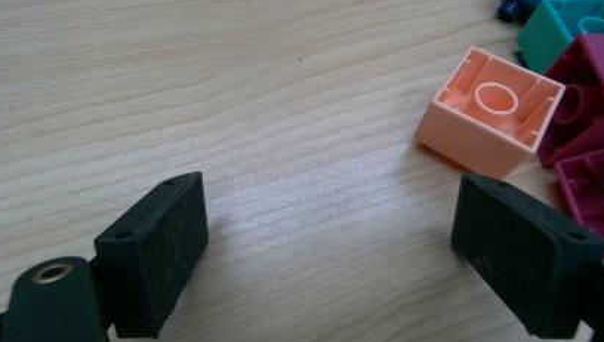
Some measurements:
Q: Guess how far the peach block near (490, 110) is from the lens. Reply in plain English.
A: The distance from the camera to the peach block near (490, 110) is 99 millimeters.
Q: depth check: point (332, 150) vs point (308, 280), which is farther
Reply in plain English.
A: Between point (308, 280) and point (332, 150), the one that lies farther from the camera is point (332, 150).
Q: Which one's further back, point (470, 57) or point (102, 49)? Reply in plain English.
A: In terms of distance to the camera, between point (470, 57) and point (102, 49) the larger belongs to point (102, 49).
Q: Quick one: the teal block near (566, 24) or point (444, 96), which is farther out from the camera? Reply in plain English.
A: Of point (444, 96) and the teal block near (566, 24), the one farther from the camera is the teal block near (566, 24).
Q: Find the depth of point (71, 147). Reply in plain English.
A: The camera sees point (71, 147) at a depth of 118 millimeters.
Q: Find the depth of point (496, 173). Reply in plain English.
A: The photo places point (496, 173) at a depth of 104 millimeters.
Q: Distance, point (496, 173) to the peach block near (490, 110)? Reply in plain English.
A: The Euclidean distance from point (496, 173) to the peach block near (490, 110) measures 21 millimeters.
